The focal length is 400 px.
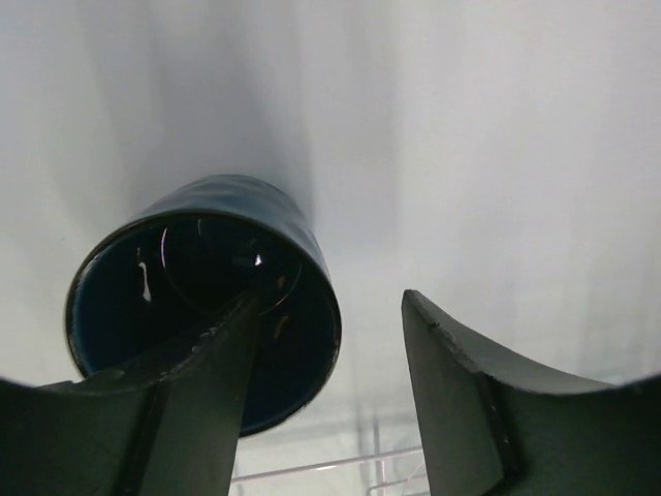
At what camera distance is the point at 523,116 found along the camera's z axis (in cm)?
20.1

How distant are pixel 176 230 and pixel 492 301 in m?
0.179

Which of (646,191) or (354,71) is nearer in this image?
(354,71)

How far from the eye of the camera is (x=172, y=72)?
0.575ft

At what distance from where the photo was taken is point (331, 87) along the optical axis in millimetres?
185

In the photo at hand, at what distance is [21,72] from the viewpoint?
16.8 cm

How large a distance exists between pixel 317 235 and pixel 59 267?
0.130m

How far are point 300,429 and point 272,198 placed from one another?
0.158 meters

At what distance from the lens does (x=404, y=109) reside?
19.3 cm

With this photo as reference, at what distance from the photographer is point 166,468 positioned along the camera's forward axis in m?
0.071

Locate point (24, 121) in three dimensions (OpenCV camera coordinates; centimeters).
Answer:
(-13.6, -5.7, 17.5)

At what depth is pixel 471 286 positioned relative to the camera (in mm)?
232

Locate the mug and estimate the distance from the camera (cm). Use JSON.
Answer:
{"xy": [156, 279], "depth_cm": 18.5}

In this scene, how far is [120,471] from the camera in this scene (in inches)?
2.34

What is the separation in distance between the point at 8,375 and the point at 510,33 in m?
0.310

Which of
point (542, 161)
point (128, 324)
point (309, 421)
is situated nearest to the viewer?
point (128, 324)

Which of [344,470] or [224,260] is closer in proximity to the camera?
[224,260]

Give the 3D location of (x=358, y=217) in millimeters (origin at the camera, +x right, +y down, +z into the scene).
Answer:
(13, -17, 209)
